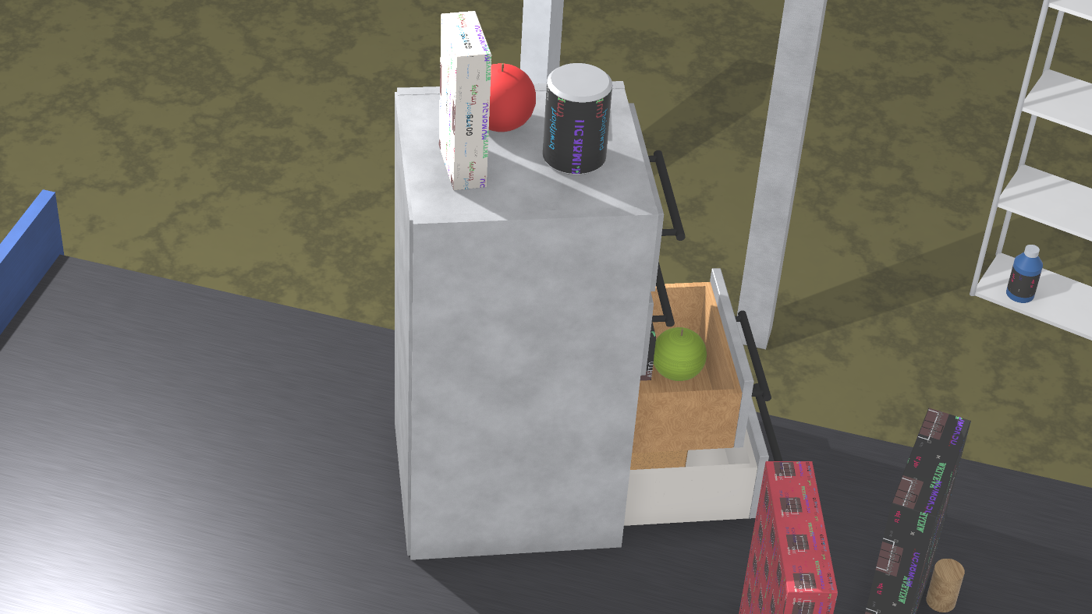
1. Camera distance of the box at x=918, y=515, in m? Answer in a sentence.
The box at x=918, y=515 sits 2.29 m from the camera.
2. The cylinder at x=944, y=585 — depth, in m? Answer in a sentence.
The cylinder at x=944, y=585 has a depth from the camera of 2.51 m.
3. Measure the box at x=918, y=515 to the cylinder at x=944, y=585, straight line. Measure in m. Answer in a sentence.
The distance from the box at x=918, y=515 to the cylinder at x=944, y=585 is 0.26 m.
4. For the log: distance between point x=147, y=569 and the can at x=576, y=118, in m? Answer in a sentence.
The 3D distance between point x=147, y=569 and the can at x=576, y=118 comes to 0.83 m.
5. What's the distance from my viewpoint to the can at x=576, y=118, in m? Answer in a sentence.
In this image, the depth of the can at x=576, y=118 is roughly 2.23 m.
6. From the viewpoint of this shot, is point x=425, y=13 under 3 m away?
No
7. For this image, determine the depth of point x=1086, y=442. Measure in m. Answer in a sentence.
The camera is separated from point x=1086, y=442 by 4.02 m.
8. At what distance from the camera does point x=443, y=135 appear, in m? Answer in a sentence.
The range from the camera to point x=443, y=135 is 2.27 m.
